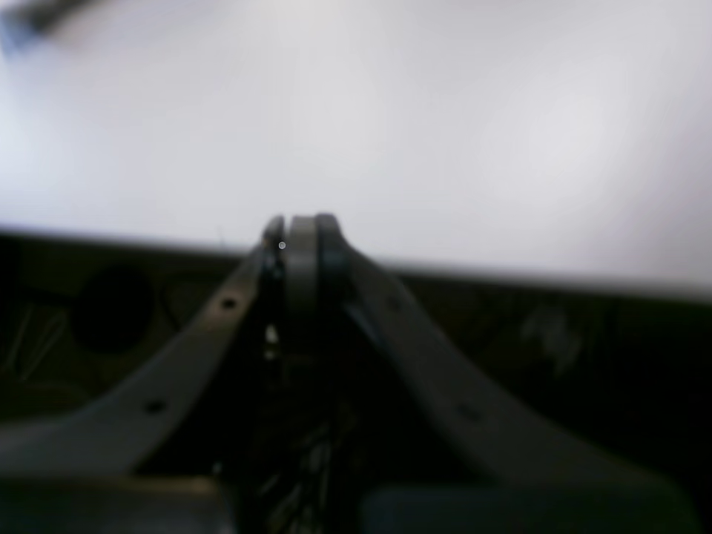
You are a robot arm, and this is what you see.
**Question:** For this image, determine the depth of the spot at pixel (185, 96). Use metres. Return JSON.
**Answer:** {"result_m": 0.187}

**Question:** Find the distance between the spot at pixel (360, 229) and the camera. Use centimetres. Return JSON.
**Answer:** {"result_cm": 16.8}

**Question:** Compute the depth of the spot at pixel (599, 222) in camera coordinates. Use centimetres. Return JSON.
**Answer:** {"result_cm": 15.7}

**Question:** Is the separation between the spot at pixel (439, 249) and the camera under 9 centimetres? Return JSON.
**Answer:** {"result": false}

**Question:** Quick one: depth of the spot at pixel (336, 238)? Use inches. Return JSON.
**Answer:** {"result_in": 3.9}

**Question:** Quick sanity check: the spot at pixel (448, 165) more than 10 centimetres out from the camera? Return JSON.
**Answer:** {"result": true}

